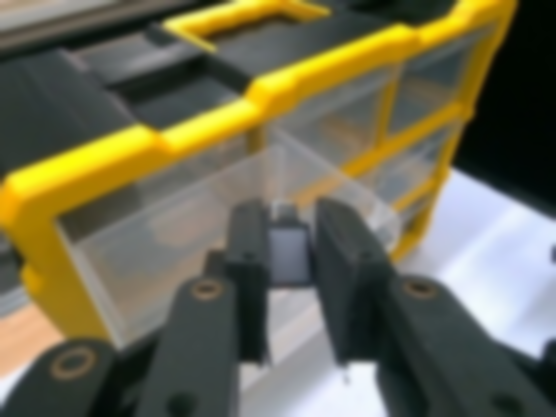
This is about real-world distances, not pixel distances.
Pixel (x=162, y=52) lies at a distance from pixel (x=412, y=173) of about 27.5 cm.
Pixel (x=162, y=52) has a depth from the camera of 23.2 cm.
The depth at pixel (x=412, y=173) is 39.9 cm.
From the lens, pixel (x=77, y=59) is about 23.3 cm away.
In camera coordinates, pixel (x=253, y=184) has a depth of 20.4 cm.
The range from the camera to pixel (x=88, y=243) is 15.4 cm.
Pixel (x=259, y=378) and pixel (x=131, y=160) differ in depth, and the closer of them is pixel (x=131, y=160).
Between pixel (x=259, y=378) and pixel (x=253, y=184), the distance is 27.0 cm.
